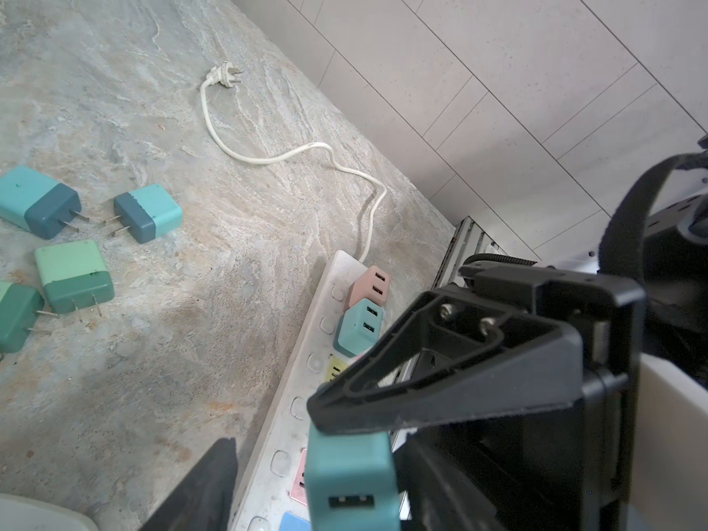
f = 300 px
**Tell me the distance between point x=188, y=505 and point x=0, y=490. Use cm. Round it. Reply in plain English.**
The direct distance between point x=188, y=505 and point x=0, y=490 works out to 22 cm.

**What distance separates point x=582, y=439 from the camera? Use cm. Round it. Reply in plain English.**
From where the picture was taken, point x=582, y=439 is about 10 cm away.

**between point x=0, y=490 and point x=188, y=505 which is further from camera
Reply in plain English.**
Of point x=0, y=490 and point x=188, y=505, the one farther from the camera is point x=0, y=490.

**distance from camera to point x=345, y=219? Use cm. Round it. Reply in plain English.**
The z-distance from the camera to point x=345, y=219 is 45 cm.

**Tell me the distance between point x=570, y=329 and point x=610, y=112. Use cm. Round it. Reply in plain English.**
The segment joining point x=570, y=329 and point x=610, y=112 has a length of 57 cm.

